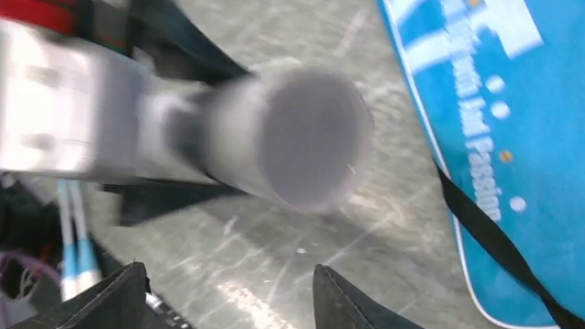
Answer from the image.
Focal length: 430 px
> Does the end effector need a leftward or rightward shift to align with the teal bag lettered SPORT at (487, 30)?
Right
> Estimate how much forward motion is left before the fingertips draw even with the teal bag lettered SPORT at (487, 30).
About 28.0 centimeters
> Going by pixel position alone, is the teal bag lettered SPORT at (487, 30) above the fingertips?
Yes
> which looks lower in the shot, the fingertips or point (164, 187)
The fingertips
